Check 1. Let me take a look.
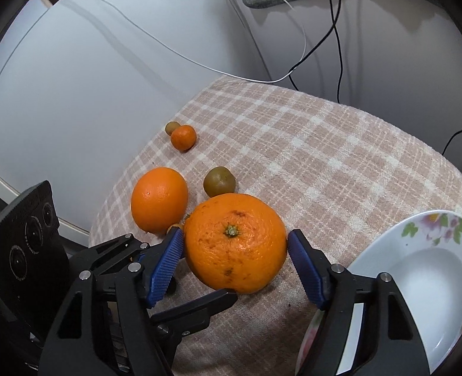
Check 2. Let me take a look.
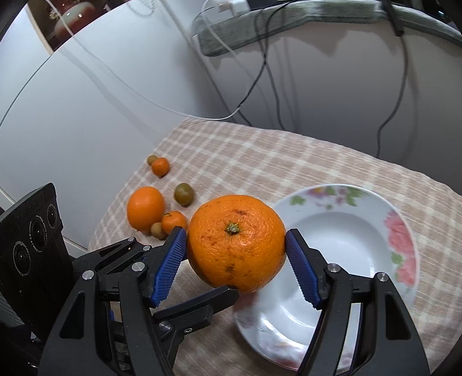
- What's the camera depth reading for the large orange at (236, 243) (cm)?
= 10.2
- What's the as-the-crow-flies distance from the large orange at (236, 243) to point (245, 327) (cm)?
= 9.2
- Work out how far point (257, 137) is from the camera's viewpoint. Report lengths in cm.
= 29.6
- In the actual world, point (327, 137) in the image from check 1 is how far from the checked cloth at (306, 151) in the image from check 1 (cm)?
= 2.8
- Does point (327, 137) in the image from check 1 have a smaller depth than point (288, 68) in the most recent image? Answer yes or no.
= Yes.
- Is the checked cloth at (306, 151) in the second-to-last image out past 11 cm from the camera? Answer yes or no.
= Yes.
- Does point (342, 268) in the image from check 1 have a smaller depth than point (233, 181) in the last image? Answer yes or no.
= Yes.
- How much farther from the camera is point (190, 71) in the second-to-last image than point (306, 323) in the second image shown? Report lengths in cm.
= 18.9
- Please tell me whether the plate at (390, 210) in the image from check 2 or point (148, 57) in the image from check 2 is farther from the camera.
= point (148, 57) in the image from check 2
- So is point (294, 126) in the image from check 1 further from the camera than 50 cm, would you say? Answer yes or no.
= No.
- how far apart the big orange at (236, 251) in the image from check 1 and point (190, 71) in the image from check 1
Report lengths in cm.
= 35.6
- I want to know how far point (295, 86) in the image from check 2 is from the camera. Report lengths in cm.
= 33.8
